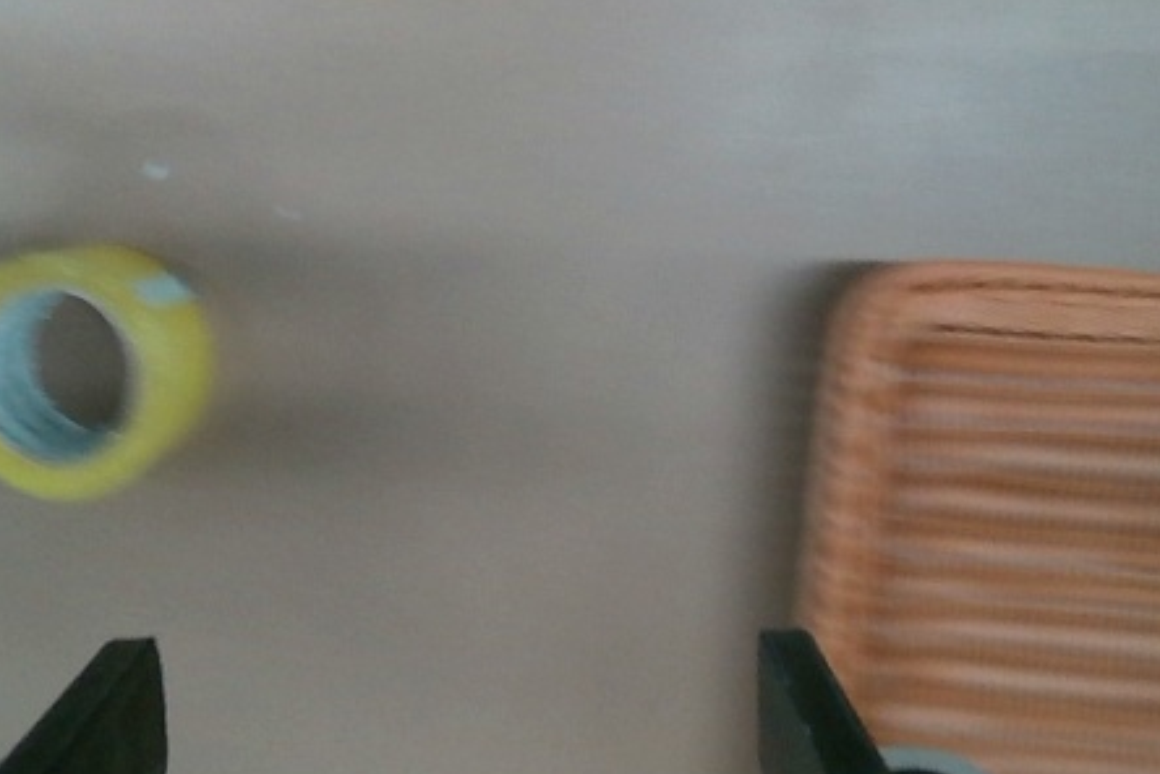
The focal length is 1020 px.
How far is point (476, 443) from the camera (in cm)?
47.8
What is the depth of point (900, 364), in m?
0.453
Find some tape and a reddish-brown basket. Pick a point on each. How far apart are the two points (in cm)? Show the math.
Tape: at (3, 417), depth ≈ 44.8 cm
Reddish-brown basket: at (1082, 542), depth ≈ 46.2 cm
Difference in the image plane ≈ 49.3 cm
Depth difference = 46.2 - 44.8 = 1.4 cm
Distance = sqrt(difference in the image plane^2 + depth difference^2) = sqrt(49.3^2 + 1.4^2) = 49.3 cm
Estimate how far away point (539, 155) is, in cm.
46.0
